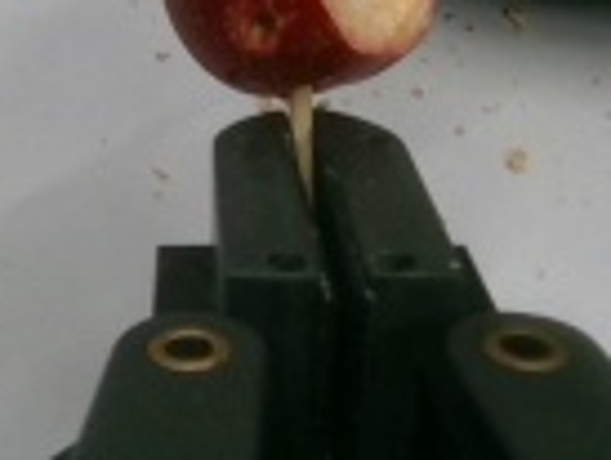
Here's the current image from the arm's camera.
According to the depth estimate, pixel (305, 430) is 3.2 inches from the camera.
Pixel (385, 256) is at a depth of 3.1 inches.
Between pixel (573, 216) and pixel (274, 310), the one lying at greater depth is pixel (573, 216).
